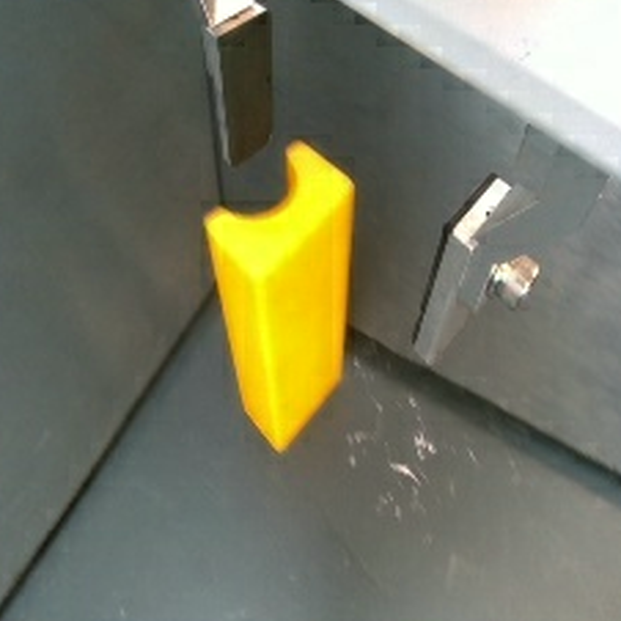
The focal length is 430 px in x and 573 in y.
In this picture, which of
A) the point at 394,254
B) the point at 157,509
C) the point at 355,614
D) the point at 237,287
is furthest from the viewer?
the point at 394,254

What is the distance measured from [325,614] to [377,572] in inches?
1.04

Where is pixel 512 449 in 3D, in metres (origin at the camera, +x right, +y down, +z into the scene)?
(0.101, 0.052, 0.215)

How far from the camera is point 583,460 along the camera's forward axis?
0.691 feet

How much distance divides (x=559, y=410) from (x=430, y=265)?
3.11 inches

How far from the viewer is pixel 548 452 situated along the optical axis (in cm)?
21.4

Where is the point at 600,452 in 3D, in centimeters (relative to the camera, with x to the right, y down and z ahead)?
(13.3, 4.9, 19.8)

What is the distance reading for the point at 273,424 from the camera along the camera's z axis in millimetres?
199

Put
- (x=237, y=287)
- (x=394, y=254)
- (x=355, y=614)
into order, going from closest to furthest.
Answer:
1. (x=237, y=287)
2. (x=355, y=614)
3. (x=394, y=254)

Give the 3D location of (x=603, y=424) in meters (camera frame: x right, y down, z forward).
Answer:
(0.134, 0.039, 0.197)

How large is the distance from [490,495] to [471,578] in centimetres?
3.1

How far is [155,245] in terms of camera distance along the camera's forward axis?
0.761ft

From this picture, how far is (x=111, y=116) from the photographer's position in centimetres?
22.1

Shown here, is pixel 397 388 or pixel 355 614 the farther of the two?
pixel 397 388

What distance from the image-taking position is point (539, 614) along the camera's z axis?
18.1 centimetres

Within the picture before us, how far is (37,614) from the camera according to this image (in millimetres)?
181

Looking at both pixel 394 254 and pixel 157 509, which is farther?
pixel 394 254

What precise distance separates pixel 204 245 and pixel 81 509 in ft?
0.40

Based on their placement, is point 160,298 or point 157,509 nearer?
point 157,509

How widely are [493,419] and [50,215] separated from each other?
0.23 m

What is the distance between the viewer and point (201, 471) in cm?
21.1

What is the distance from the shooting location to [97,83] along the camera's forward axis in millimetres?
218

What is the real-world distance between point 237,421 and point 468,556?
11.9 cm
